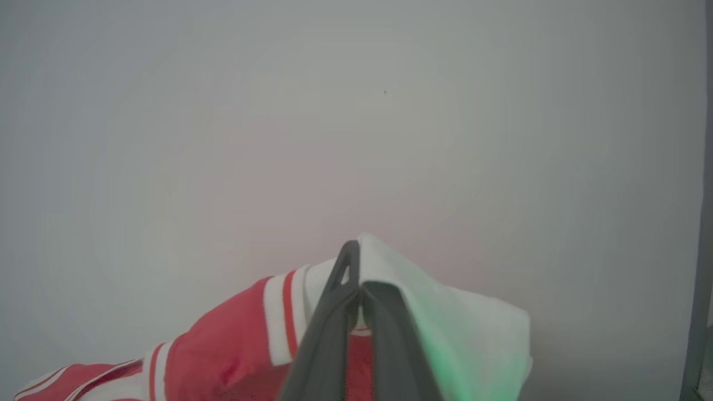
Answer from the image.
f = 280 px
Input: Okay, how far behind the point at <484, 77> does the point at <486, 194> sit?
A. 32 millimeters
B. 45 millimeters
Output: B
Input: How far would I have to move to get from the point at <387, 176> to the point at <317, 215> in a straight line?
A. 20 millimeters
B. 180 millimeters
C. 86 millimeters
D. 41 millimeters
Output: C
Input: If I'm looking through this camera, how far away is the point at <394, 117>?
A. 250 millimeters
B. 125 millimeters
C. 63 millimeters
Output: A
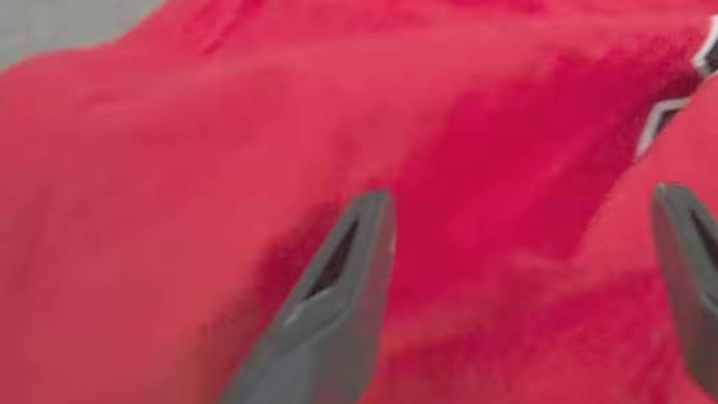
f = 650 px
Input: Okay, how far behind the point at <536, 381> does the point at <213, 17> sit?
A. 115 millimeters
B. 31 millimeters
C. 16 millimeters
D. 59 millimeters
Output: B
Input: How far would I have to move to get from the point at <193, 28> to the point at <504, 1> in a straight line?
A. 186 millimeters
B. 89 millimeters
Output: B
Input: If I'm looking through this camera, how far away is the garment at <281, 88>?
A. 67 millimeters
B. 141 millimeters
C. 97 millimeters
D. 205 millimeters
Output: B
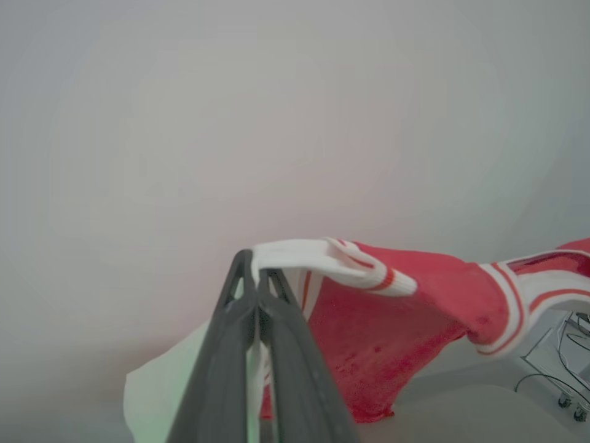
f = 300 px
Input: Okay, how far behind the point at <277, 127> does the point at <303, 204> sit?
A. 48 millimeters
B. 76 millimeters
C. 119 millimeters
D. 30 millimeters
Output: A
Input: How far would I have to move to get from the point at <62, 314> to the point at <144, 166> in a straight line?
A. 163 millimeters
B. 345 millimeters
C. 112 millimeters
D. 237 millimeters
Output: A
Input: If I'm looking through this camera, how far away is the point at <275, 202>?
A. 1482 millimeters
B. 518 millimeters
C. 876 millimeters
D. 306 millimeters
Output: D
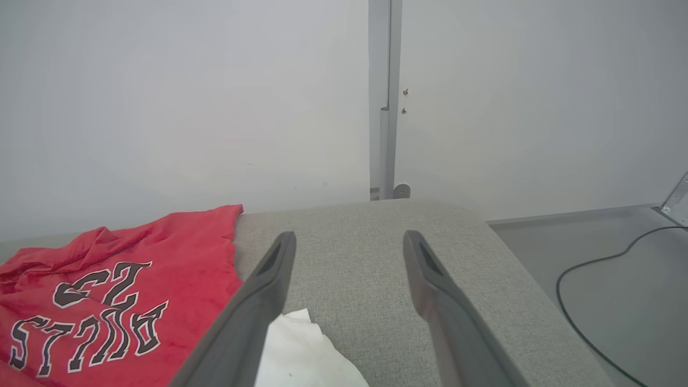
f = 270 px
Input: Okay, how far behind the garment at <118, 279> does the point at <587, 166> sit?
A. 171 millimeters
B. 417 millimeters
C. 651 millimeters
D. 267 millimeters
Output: B
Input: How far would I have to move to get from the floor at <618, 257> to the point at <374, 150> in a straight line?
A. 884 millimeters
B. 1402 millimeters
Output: A
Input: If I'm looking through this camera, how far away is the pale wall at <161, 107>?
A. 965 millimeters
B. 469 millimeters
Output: B
